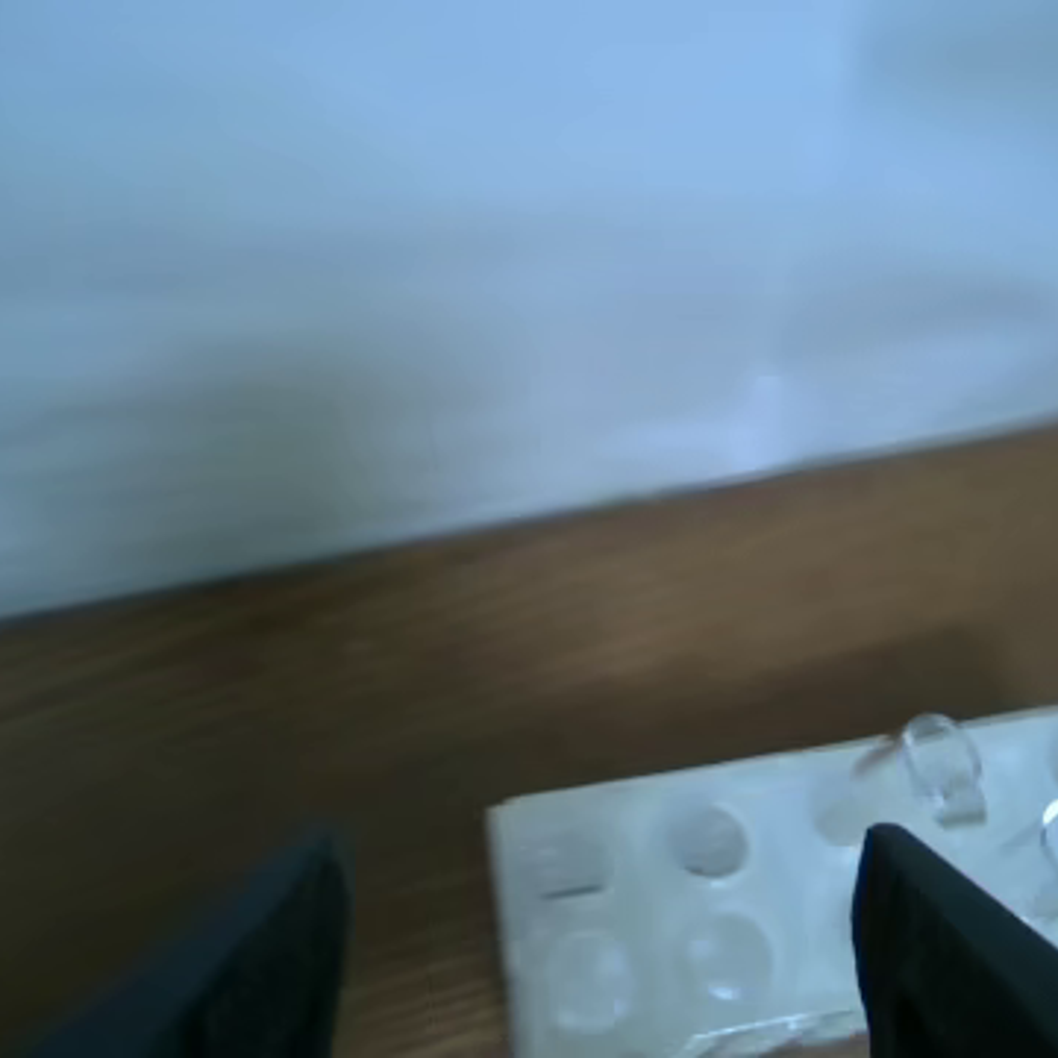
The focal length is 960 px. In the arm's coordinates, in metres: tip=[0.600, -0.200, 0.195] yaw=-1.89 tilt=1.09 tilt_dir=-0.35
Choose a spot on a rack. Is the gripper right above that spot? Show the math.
Rack: pixel (797, 856)
Where the gripper would land: (583, 1041)
Offset right in the picture ≈ 0.044 m
Offset up in the picture ≈ 0.038 m
Picture right, in the arm's axes = (cos(yaw), sin(yaw)) = (cos(-1.89), sin(-1.89)) = (-0.314, -0.949)
Picture up, in the arm's axes = (-sin(yaw), cos(yaw)) = (0.949, -0.314)
Move = offset right × picture right + offset up × picture up = 0.044 × (-0.314, -0.949) + 0.038 × (0.949, -0.314) = (0.022, -0.054) m
Goal = tip + move = (0.600, -0.200) + (0.022, -0.054) = (0.622, -0.254) m
Length of the move = √(0.022² + (-0.054)²) = 0.058 m
Lined up (within 0.02 m)? 0.058 ≥ 0.02, so no
